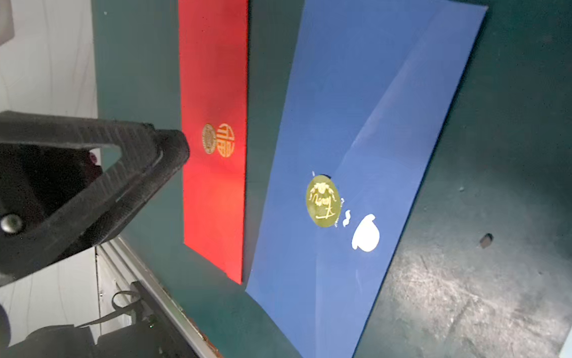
The distance from the camera to the small white scrap located at column 365, row 233 is 18.3cm.
As far as I can tell, the spot at column 180, row 314 is 38.8cm from the camera.
Relative to the camera, the spot at column 432, row 154 is deeper than the spot at column 569, row 3 by 4.0cm.
The distance of the small white scrap located at column 365, row 233 from the spot at column 180, row 314 is about 28.7cm.
